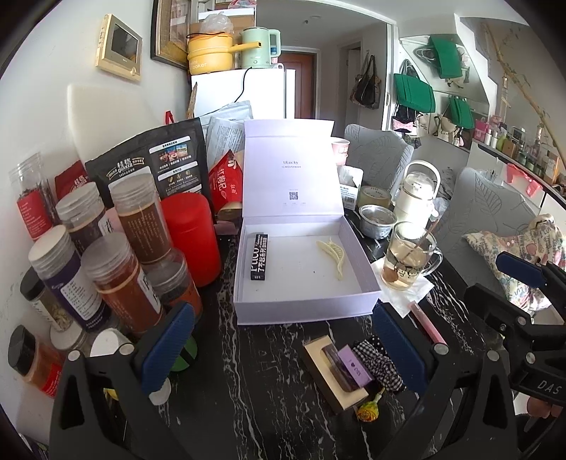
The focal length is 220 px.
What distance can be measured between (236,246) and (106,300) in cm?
32.8

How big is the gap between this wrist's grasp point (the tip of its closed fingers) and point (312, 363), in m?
0.161

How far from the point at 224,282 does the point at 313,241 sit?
8.45 inches

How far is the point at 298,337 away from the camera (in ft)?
0.997

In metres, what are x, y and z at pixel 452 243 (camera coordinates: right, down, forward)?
(0.551, 0.015, 0.542)

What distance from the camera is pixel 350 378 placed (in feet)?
0.683

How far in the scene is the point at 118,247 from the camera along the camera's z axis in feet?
0.530

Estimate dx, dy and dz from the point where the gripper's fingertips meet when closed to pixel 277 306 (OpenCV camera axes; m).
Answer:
(-0.006, 0.060, 0.166)

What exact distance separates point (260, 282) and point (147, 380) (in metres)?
0.333

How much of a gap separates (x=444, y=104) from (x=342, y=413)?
2773 millimetres

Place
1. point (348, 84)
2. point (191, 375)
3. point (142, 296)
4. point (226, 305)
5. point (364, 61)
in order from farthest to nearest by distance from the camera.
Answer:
1. point (348, 84)
2. point (364, 61)
3. point (226, 305)
4. point (191, 375)
5. point (142, 296)

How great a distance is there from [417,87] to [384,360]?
84.23 inches

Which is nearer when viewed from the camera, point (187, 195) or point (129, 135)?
point (187, 195)

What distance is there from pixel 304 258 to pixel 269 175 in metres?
0.204

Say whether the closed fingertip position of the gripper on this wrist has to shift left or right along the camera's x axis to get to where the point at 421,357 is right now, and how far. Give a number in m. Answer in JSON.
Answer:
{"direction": "right", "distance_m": 0.053}

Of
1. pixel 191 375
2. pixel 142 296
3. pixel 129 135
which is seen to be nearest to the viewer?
pixel 142 296

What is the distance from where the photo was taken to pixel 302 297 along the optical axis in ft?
1.193

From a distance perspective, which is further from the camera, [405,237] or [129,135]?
[129,135]

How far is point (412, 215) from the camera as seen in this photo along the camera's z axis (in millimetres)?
445

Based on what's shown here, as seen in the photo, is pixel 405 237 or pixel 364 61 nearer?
pixel 405 237

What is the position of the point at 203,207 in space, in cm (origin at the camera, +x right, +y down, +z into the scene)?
(-12.3, -5.1, 32.5)

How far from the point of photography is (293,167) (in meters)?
0.494

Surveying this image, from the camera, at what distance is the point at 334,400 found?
197 millimetres

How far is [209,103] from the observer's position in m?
0.859

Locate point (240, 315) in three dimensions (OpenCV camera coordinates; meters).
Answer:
(-0.061, 0.112, 0.305)

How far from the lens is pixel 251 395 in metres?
0.230

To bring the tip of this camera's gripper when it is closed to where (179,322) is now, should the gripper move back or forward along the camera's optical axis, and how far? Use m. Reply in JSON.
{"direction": "back", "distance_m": 0.040}
